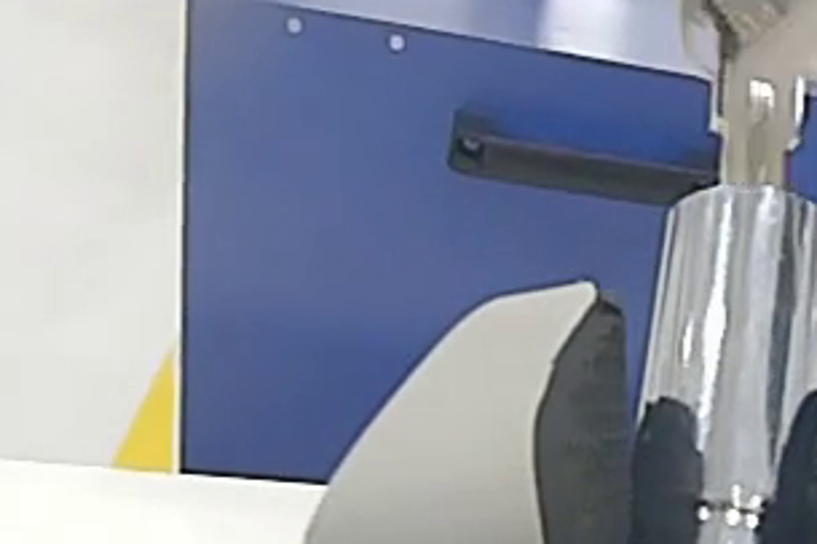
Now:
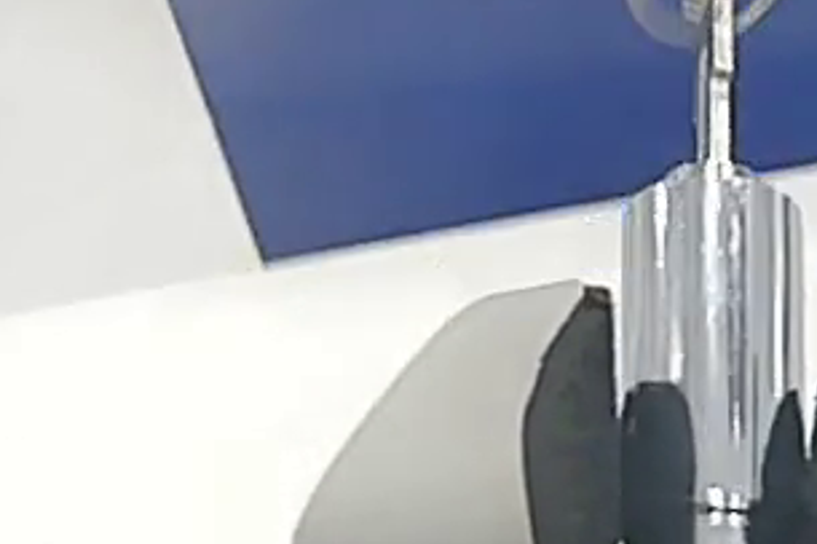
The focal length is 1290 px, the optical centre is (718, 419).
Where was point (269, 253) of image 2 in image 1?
[191, 461]
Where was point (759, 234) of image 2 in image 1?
moved
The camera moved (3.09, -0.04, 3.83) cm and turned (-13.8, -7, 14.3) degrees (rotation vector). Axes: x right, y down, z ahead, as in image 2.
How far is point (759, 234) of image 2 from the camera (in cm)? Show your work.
Same point in image 1: it moved, so can't triangulate
Depth ~ 12.8 cm
